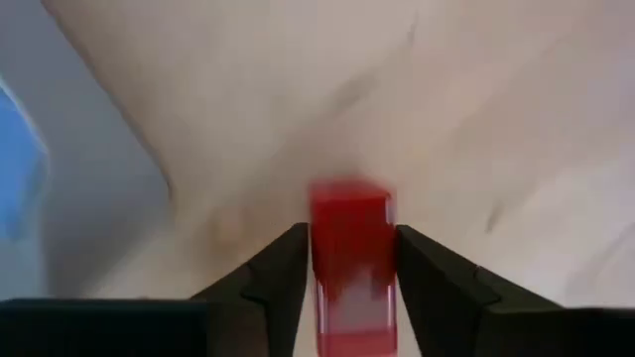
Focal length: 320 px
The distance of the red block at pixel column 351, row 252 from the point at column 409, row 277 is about 1.8 centimetres.
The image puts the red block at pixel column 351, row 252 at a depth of 9.8 centimetres.
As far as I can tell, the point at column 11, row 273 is 13.2 centimetres from the camera.
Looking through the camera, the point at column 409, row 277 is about 9.0 centimetres away.
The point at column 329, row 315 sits 10.0 centimetres from the camera.
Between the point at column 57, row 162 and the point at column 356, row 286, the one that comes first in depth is the point at column 356, row 286.
